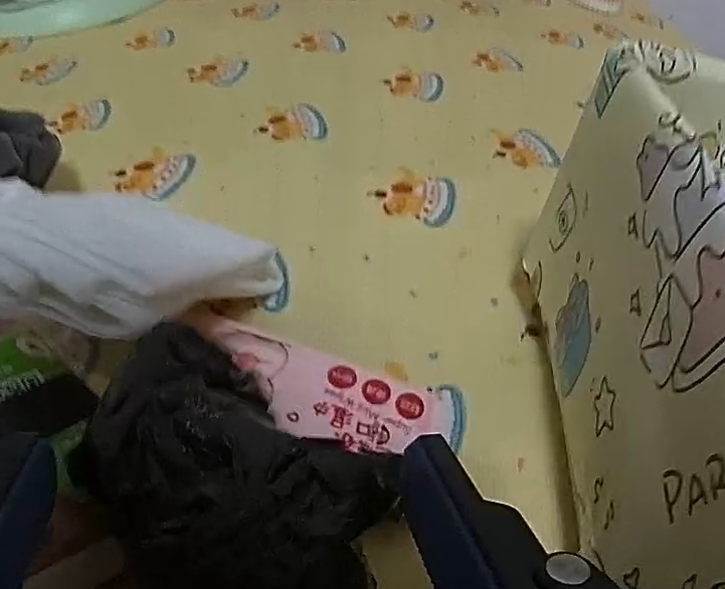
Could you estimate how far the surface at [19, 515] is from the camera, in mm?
81mm
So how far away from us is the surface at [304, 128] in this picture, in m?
0.300m
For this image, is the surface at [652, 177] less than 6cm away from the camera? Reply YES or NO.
NO
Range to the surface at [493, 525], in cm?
8.9cm
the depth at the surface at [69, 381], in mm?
150mm
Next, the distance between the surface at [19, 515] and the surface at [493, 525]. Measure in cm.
7.3cm
